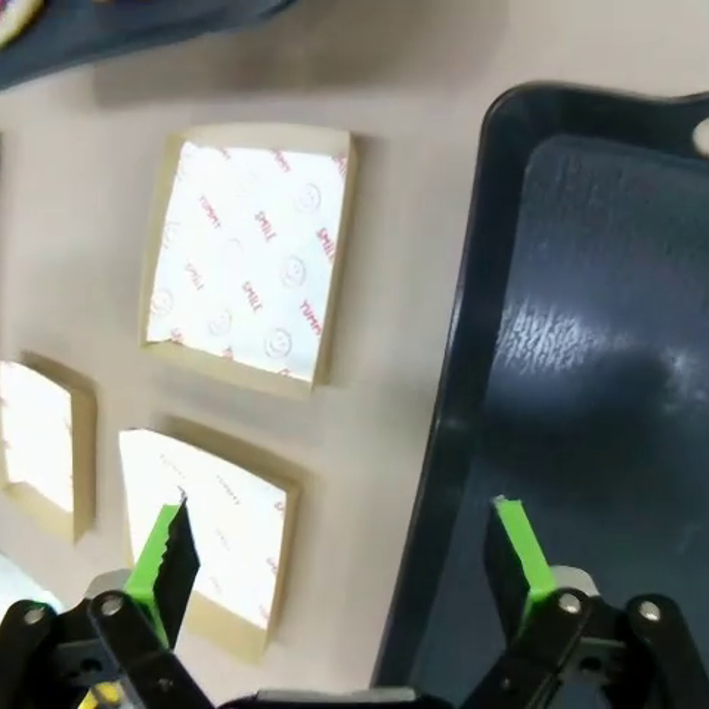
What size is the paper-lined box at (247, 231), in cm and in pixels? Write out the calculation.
Physical size ≈ 16.2 cm
Opposite edges: (227, 379), (262, 125)
Size in the image = √((262 - 227)² + (379 - 125)²) = 256 px
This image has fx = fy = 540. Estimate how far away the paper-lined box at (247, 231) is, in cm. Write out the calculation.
Distance from the camera = focal length · physical size / size in the image = 540 · 16.2 / 256 = 34.2 cm
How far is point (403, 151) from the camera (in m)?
0.270
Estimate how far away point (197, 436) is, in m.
0.361
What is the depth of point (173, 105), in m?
0.338
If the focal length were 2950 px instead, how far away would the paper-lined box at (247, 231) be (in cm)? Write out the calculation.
Distance from the camera = focal length · physical size / size in the image = 2950 · 16.2 / 256 = 186.7 cm
